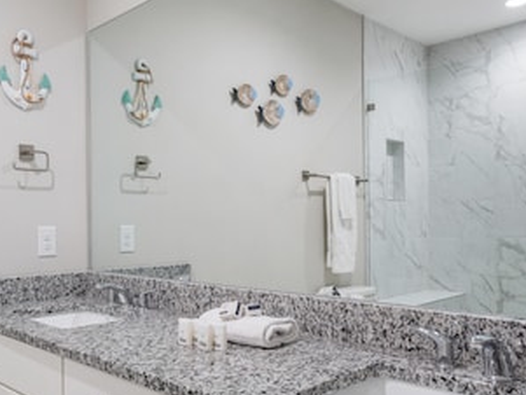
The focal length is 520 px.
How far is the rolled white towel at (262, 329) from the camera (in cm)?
129.2
